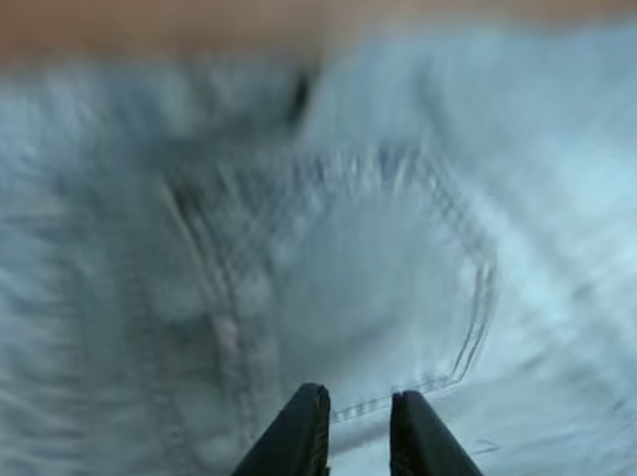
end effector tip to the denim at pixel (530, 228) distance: 18 centimeters
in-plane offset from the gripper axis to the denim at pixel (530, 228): right 8 centimeters, down 4 centimeters
